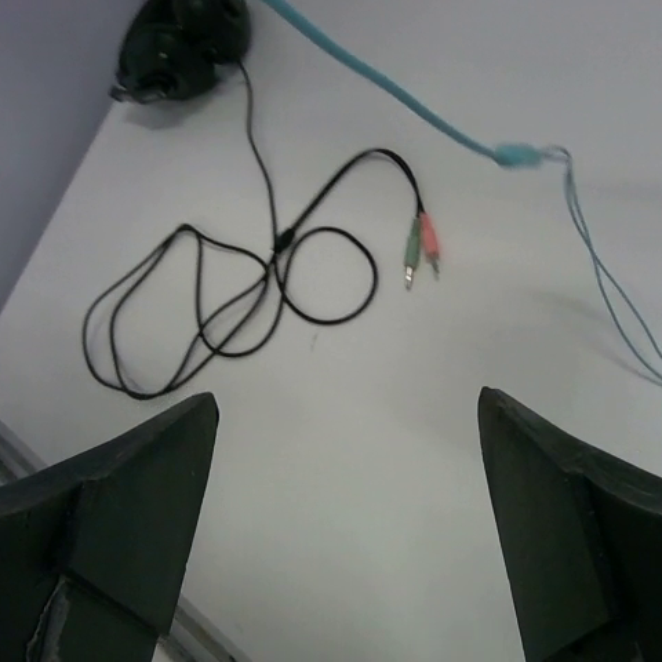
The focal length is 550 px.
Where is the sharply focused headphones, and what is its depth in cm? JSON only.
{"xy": [177, 40], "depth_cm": 48.5}
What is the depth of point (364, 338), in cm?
34.8
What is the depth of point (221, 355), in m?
0.402
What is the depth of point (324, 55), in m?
0.464
